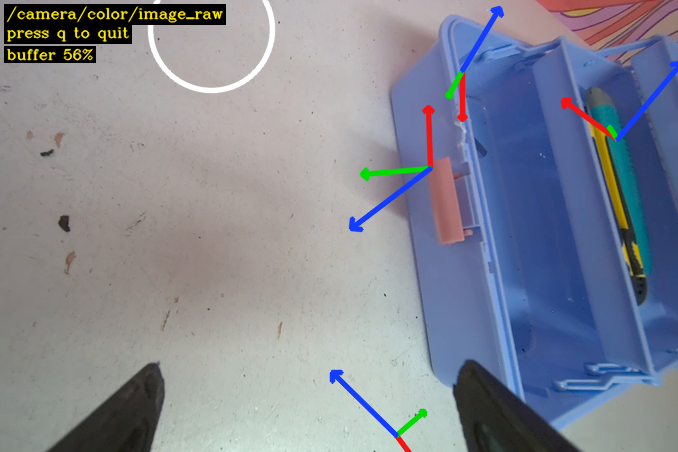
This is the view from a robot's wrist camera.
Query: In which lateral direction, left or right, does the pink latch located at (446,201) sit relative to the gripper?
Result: right
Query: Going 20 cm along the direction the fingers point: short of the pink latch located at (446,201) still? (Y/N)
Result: N
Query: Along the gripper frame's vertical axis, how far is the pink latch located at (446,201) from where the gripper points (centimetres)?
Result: 1.5 cm up
